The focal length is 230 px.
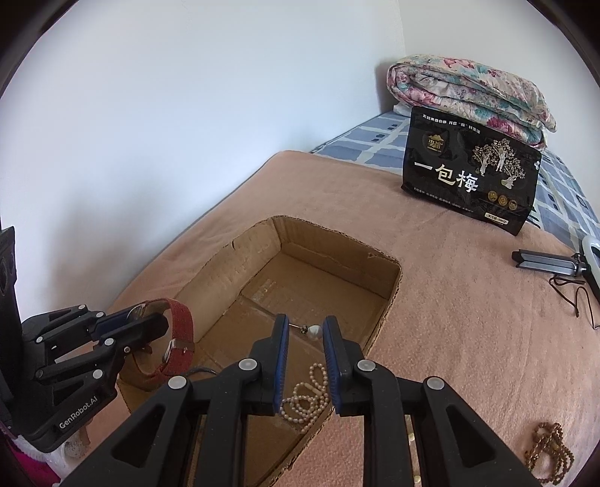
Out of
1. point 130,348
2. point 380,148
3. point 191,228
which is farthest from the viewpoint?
point 380,148

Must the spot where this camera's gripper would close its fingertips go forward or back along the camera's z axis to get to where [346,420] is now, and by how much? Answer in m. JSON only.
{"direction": "forward", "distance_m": 0.035}

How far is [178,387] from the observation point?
6.1cm

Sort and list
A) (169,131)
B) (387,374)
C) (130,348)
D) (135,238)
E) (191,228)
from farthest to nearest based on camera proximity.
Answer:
1. (191,228)
2. (135,238)
3. (169,131)
4. (130,348)
5. (387,374)

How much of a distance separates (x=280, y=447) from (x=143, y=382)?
12.5 centimetres

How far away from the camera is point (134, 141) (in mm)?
252

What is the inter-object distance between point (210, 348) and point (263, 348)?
6.75 inches

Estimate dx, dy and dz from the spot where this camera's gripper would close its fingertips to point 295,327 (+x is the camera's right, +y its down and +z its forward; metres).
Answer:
(-0.007, 0.032, 0.100)

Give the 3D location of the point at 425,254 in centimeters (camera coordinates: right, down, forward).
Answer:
(16.1, -0.7, 27.0)

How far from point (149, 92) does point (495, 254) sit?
578mm

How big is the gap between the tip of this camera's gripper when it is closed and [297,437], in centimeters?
11.8

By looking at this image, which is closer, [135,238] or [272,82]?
[135,238]

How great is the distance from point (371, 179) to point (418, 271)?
0.709 ft

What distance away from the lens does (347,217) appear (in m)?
0.34

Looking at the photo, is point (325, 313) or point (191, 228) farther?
point (191, 228)

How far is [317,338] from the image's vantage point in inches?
8.58

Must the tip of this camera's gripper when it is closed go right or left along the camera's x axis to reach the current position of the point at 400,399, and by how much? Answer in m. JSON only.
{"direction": "right", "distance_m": 0.028}

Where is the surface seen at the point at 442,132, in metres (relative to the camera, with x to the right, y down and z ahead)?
(0.217, -0.197, 0.266)

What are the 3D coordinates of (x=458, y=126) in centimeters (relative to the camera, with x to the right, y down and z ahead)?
(23.7, -20.3, 24.5)

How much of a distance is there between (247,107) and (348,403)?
1.631 feet

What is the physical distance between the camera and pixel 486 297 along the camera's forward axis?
0.21m

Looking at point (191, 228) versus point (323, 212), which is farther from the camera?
point (191, 228)

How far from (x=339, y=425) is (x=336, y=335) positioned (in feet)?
0.43

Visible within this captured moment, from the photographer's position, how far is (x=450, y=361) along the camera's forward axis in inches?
7.00

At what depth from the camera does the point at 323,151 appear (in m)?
0.56

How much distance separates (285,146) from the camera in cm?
51.4

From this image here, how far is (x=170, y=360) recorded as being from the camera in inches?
4.19
